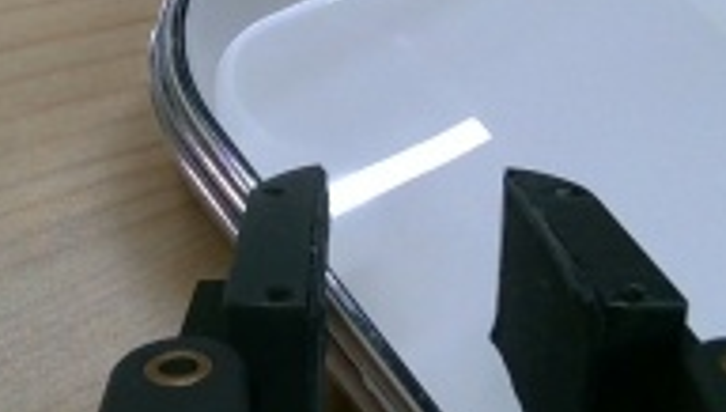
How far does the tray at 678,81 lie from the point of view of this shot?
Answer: 0.177 m.
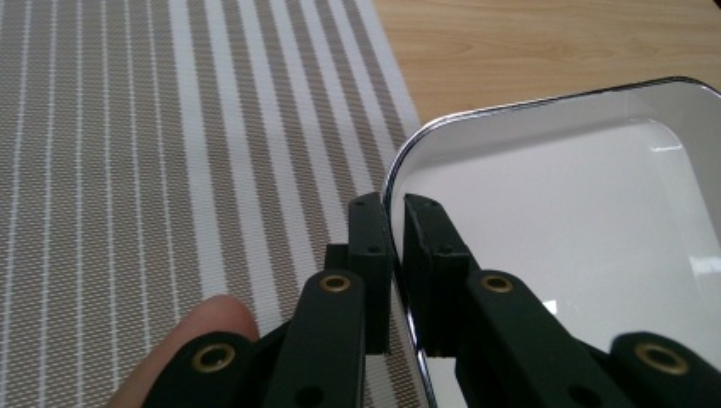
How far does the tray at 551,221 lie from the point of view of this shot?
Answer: 0.138 m.
